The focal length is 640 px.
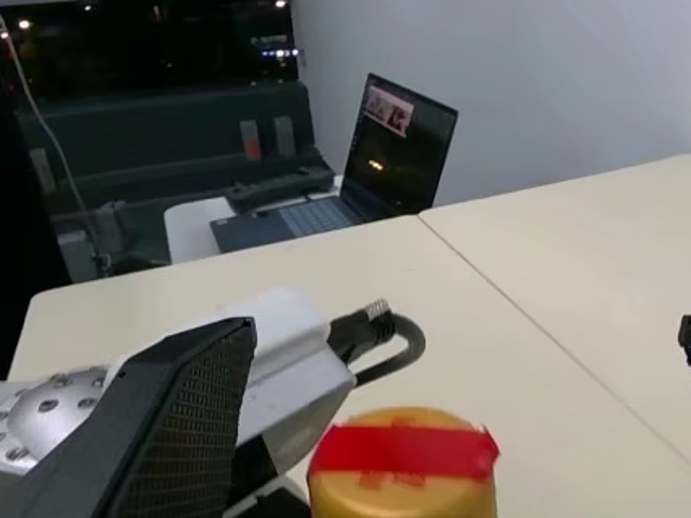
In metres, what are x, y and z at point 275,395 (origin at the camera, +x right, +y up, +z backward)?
(-0.014, -0.028, -0.132)

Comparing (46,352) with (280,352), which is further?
(46,352)

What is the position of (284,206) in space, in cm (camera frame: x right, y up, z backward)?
(-9.5, 8.1, -100.0)

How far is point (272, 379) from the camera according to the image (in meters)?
0.13

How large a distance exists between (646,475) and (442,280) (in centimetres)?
25.1

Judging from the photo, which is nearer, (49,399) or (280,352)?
(280,352)

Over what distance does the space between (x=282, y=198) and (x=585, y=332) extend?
655 mm

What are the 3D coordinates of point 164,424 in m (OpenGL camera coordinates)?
(-0.019, -0.018, -0.070)

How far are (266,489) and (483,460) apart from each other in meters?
0.08

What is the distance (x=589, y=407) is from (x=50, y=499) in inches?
14.89

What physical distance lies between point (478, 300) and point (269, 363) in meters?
0.40

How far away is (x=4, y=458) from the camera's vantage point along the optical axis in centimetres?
18.7

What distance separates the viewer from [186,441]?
75mm

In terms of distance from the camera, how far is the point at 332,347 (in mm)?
154

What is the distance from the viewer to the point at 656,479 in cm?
32.8

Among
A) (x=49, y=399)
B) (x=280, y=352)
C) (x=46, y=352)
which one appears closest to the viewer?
(x=280, y=352)

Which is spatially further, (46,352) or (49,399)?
(46,352)

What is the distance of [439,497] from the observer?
0.08 m

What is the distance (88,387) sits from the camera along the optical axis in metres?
0.21

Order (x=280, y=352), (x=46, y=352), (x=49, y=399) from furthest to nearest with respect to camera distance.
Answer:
(x=46, y=352) > (x=49, y=399) > (x=280, y=352)

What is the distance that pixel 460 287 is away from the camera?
0.54m

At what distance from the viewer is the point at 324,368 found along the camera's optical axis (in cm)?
14.0

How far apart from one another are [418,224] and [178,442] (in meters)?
0.60
